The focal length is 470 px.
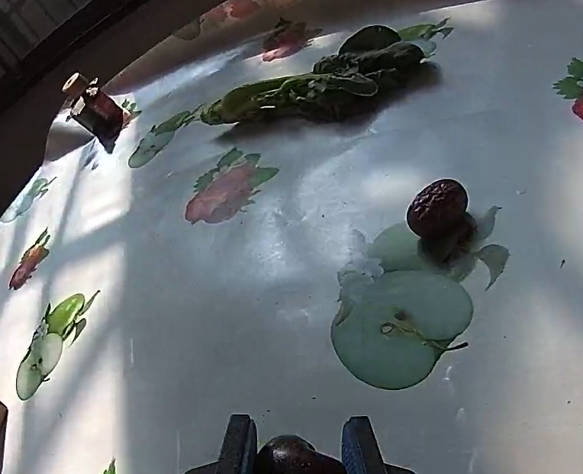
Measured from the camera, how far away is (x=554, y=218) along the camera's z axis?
180mm

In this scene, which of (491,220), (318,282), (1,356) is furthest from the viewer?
(1,356)

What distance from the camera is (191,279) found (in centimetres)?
26.9

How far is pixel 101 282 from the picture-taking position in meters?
0.323

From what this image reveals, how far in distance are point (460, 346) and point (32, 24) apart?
1.834 m

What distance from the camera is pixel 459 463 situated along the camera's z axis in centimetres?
13.2

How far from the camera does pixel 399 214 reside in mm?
226

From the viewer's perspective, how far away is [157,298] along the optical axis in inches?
10.73

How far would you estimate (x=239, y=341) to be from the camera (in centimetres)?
21.5

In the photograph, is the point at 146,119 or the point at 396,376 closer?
the point at 396,376

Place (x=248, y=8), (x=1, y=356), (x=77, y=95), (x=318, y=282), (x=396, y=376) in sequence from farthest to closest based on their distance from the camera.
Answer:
(x=77, y=95) → (x=248, y=8) → (x=1, y=356) → (x=318, y=282) → (x=396, y=376)

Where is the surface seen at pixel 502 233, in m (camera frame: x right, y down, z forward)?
(0.091, -0.004, 0.188)

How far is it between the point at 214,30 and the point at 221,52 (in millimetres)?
33

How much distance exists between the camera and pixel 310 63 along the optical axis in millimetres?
422

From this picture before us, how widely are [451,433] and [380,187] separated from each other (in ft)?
0.461

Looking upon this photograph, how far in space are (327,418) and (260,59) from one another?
0.426m

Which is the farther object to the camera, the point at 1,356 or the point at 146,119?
the point at 146,119

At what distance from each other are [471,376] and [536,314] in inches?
1.36

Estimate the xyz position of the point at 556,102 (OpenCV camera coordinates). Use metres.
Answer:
(0.150, -0.082, 0.231)

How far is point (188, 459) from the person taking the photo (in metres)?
0.181

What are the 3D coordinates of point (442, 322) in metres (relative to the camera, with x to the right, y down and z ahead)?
(0.059, 0.032, 0.173)

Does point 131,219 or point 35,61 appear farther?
point 35,61

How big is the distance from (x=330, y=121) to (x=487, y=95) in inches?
4.33
